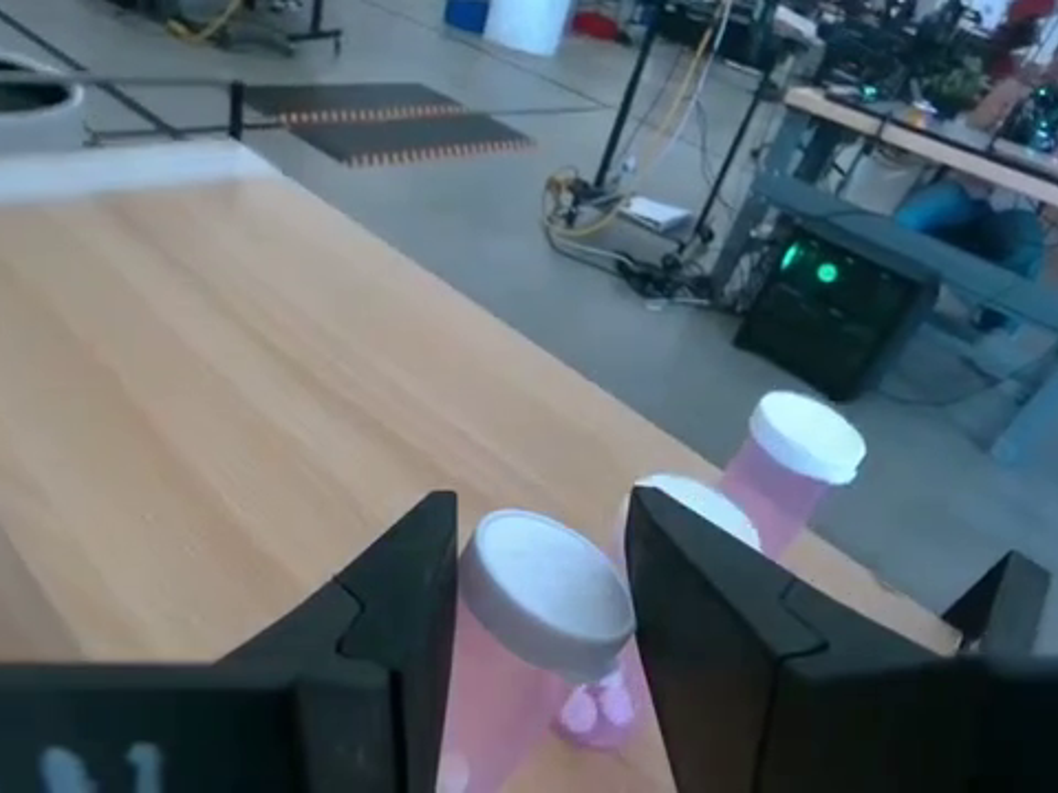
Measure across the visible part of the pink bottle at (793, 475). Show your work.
Actual span ≈ 2.3 cm
Opposite edges: (749, 435), (819, 499)
Span in pixels = √((819 − 749)² + (499 − 435)²) = 95 px
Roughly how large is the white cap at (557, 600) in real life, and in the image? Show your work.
Actual span ≈ 2.5 cm
Opposite edges: (466, 547), (627, 642)
Span in pixels = √((627 − 466)² + (642 − 547)²) = 187 px
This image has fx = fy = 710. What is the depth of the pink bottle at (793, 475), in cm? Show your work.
Distance from the camera = focal length × actual span / span in pixels = 710 × 2.3 / 95 = 17.2 cm
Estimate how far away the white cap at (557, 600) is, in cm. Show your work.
Distance from the camera = focal length × actual span / span in pixels = 710 × 2.5 / 187 = 9.5 cm
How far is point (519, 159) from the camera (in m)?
3.703
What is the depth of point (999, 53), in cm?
253.5
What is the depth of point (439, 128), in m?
3.613
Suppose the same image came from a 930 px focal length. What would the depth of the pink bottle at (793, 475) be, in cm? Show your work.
Distance from the camera = focal length × actual span / span in pixels = 930 × 2.3 / 95 = 22.5 cm
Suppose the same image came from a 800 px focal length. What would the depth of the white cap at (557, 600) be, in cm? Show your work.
Distance from the camera = focal length × actual span / span in pixels = 800 × 2.5 / 187 = 10.7 cm
